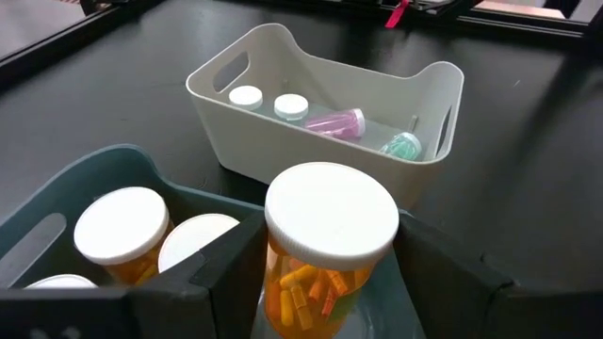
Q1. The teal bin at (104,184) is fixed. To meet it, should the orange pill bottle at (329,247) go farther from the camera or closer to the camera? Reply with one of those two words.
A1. farther

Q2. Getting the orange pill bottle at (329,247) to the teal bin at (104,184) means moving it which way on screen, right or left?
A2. left

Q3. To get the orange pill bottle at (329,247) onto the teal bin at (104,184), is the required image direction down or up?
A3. up

